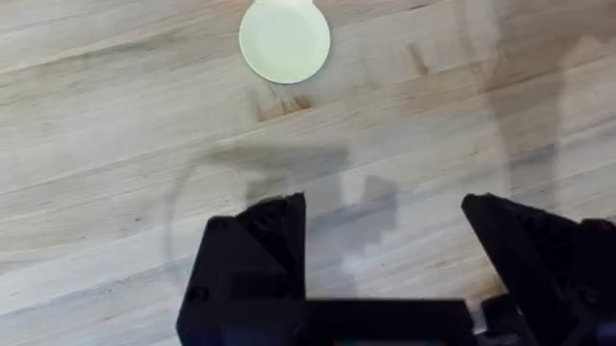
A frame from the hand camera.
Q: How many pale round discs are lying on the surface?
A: There is one pale round disc.
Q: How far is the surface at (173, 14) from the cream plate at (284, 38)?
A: About 14.0cm.
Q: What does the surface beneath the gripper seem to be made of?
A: It seems to be made of wood.
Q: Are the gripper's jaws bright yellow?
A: No, they are black.
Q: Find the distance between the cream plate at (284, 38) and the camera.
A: About 44.6cm.
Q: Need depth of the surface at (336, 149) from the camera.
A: About 45.9cm.
